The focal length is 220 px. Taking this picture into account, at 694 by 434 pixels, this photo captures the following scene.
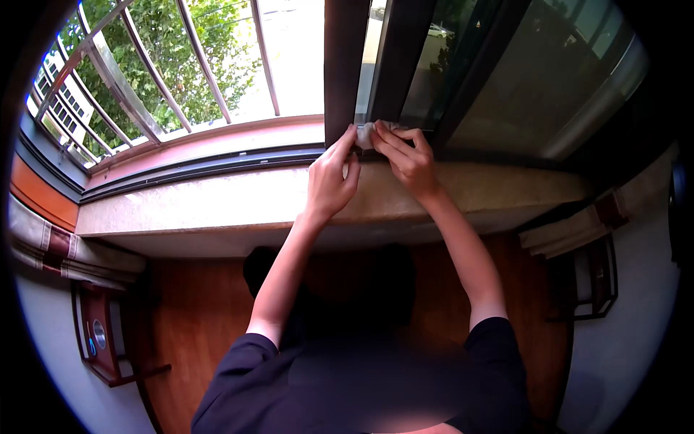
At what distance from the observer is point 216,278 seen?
2.985ft

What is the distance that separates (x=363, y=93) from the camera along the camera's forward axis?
36.9 cm

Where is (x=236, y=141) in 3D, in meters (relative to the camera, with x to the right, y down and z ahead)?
(-0.288, -0.183, 0.498)

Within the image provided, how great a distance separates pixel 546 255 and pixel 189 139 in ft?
5.640

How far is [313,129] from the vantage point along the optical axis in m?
0.509

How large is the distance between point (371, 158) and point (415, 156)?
13.4cm

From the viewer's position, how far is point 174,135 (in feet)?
1.554

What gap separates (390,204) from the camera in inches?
17.44

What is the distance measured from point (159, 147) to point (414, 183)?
2.406 feet

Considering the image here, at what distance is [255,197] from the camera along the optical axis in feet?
1.408

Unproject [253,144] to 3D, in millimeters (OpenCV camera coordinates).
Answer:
(-233, -169, 495)

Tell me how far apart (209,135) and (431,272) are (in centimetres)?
100.9

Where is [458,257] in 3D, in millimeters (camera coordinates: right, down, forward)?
(215, 86, 387)

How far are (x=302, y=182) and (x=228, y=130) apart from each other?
0.971 feet

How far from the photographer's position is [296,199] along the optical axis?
1.410 feet

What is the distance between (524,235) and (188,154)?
1.415 meters

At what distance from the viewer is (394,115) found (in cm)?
36.1

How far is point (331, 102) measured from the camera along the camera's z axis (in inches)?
13.96
